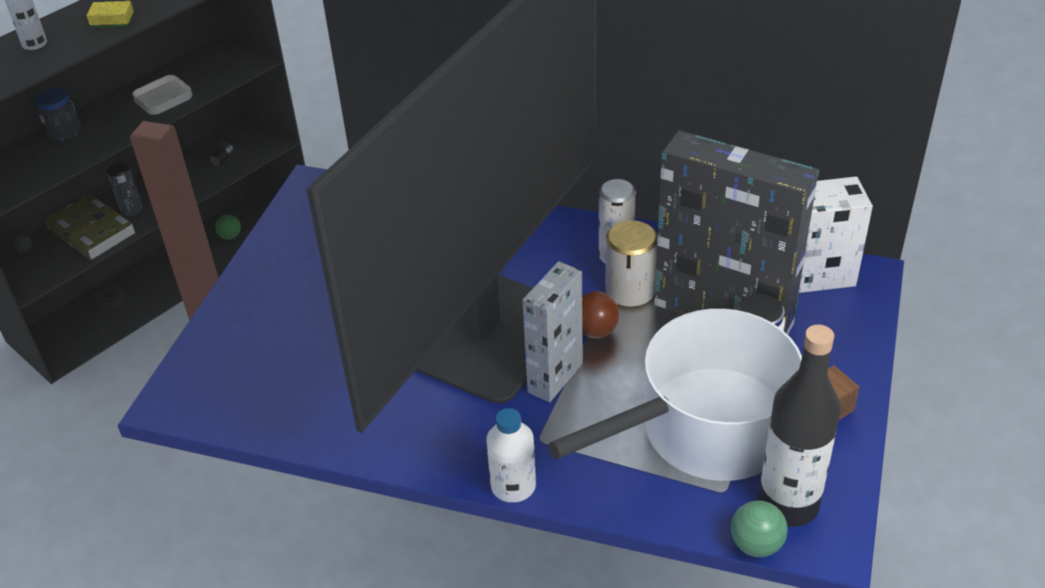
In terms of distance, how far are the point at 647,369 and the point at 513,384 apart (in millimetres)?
219

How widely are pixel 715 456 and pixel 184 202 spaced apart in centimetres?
143.3

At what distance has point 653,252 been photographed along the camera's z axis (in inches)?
68.09

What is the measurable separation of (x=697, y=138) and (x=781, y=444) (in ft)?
1.433

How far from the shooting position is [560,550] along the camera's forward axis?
8.334 feet

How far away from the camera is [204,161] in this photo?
3.139 metres

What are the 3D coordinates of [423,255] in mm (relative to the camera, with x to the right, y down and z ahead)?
(-120, -47, 1477)

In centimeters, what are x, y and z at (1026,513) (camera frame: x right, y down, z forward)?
(106.2, 46.1, 256.1)

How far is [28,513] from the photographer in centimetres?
266.3

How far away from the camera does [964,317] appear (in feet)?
9.783

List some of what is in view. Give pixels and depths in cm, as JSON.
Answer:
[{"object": "pot", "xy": [708, 385], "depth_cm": 166.6}, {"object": "bottle", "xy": [802, 433], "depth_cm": 138.0}]

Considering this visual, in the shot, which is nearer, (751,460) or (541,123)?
(751,460)

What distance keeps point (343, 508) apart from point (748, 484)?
4.270 feet

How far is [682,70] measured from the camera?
6.484ft

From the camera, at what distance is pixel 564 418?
163.9 cm

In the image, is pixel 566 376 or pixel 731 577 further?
pixel 731 577

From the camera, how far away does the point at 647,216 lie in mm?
2207

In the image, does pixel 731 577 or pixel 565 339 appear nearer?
pixel 565 339
